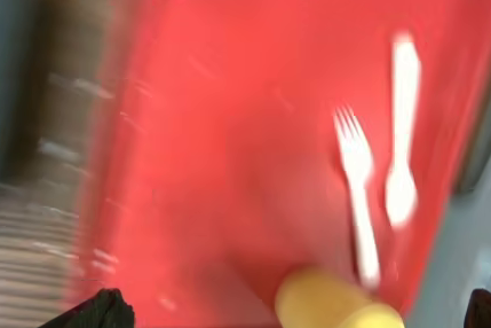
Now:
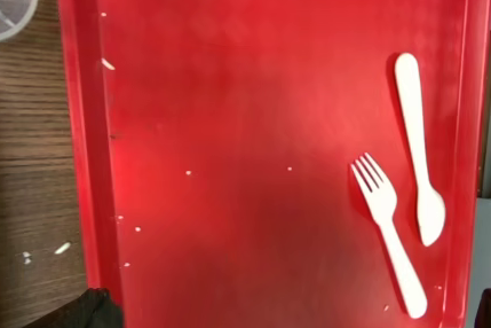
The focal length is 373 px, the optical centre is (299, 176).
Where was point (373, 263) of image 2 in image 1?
[338, 214]
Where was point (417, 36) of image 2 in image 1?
[422, 37]
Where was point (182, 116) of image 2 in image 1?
[206, 28]
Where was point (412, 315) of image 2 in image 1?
[364, 279]
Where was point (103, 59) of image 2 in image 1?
out of view
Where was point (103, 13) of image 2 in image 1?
out of view
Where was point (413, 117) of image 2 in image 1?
[402, 99]
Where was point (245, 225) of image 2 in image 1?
[233, 133]
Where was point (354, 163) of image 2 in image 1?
[339, 119]
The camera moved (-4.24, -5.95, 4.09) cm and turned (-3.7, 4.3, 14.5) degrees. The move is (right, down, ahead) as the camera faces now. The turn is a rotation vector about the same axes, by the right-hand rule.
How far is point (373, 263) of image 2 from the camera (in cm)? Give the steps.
Same point in image 1: (338, 214)
Lens distortion: small
With the camera's turn undone = (338, 214) rotated by (3.7, -4.3, -14.5) degrees = (315, 183)
Disparity in y = 183 − 263 = -80 px
Pixels from centre = 183 − 176 = 7 px
Depth = (focal length × move down − pixels from centre × move ahead) / disparity = (373 × (-5.95) − 7 × 4.09) / (-80) = (-2219.35 − 28.63) / (-80) = -2247.98 / (-80) = 28.1 cm
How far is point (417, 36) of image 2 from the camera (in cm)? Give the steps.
Same point in image 1: (422, 37)
Lens distortion: small
With the camera's turn undone = (422, 37) rotated by (3.7, -4.3, -14.5) degrees = (353, -12)
Disparity in x = 353 − 417 = -64 px
Pixels from centre = 353 − 299 = 54 px
Depth = (focal length × move right − pixels from centre × move ahead) / disparity = (373 × (-4.24) − 54 × 4.09) / (-64) = (-1581.52 − 220.86) / (-64) = -1802.38 / (-64) = 28.2 cm
